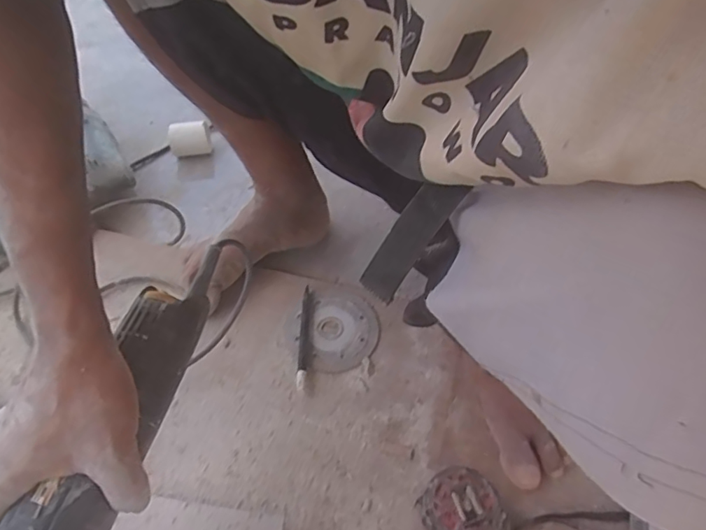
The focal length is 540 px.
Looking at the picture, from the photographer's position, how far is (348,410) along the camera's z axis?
0.54 meters

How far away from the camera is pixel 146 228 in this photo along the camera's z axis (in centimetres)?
70.0

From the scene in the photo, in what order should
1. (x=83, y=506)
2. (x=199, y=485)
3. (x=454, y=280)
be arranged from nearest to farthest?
1. (x=454, y=280)
2. (x=83, y=506)
3. (x=199, y=485)

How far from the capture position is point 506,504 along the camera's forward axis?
483 mm

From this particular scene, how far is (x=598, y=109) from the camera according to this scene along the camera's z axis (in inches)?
6.15

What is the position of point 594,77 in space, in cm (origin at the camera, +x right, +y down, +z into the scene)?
(6.8, -5.3, 15.3)

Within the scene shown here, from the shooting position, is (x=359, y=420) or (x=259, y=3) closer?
(x=259, y=3)

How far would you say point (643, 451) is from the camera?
0.535 feet

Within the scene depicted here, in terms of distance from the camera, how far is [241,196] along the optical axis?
29.46 inches

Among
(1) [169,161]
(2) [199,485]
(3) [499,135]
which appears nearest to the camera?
(3) [499,135]

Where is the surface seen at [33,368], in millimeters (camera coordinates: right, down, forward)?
(-183, 59, 305)

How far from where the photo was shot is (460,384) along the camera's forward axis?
55.5 centimetres

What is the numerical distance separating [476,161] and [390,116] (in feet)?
0.23

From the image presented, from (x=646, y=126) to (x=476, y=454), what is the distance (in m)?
0.43

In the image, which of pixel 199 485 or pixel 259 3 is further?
pixel 199 485

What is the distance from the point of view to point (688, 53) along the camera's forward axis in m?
0.14

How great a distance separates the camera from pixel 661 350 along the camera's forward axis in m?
0.16

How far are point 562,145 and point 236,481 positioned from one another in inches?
16.90

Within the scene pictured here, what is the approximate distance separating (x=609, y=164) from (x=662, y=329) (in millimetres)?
50

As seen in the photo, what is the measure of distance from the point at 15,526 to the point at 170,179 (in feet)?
1.81

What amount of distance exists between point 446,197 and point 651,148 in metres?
0.15

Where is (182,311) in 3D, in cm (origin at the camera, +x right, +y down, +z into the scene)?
(-12.3, 3.3, 38.4)

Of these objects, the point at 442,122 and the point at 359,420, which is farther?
the point at 359,420
